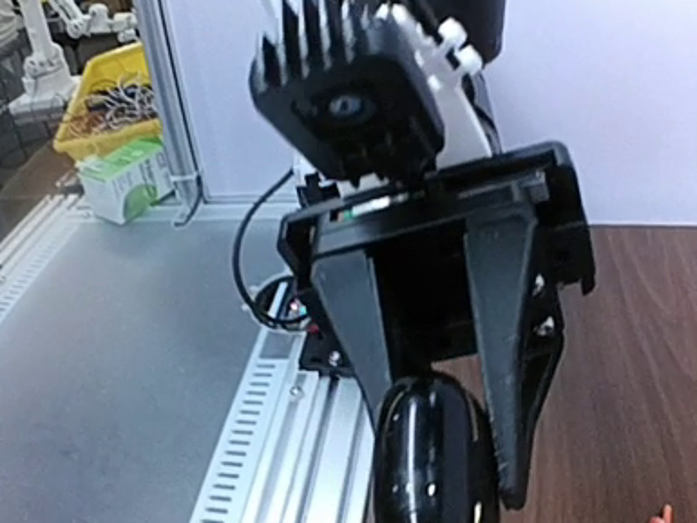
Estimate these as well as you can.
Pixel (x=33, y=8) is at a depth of 112 centimetres.
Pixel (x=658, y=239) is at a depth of 64 centimetres.
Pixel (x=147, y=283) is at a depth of 68 centimetres.
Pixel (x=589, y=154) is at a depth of 70 centimetres.
